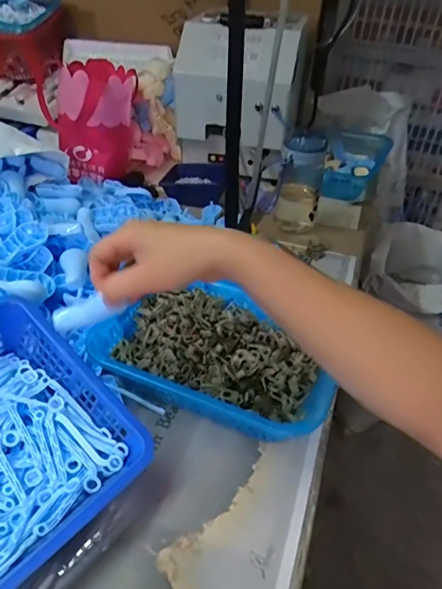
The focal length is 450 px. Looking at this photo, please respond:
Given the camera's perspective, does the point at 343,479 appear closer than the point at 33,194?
No

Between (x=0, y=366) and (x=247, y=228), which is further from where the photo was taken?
(x=247, y=228)

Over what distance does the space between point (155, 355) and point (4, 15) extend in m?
0.955

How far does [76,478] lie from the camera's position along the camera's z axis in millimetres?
374

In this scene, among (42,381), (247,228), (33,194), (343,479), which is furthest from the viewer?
(343,479)

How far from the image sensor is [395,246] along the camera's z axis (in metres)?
1.294

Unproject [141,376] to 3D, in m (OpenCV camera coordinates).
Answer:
(-0.077, 0.080, 0.435)

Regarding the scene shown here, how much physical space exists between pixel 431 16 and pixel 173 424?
1.829m

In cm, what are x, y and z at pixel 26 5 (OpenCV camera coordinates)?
(-44.0, -65.7, 101.2)

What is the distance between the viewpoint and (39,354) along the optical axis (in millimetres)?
439

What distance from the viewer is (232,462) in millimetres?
435

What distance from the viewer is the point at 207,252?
339mm

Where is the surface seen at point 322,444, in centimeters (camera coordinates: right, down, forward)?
(10.2, 15.0, 44.4)

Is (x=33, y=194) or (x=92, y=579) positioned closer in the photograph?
(x=92, y=579)

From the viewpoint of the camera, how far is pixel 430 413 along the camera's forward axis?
1.036 feet

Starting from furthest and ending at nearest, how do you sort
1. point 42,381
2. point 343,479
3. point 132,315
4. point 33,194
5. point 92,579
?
point 343,479 > point 33,194 > point 132,315 > point 42,381 > point 92,579

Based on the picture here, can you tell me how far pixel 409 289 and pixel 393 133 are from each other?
19.44 inches

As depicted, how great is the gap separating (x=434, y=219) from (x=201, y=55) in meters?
1.574

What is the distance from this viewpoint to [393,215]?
4.580ft

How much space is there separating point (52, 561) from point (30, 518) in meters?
0.040

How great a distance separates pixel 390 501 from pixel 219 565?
848mm

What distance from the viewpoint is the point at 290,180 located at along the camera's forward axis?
795 mm

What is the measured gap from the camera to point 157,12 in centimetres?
112.9
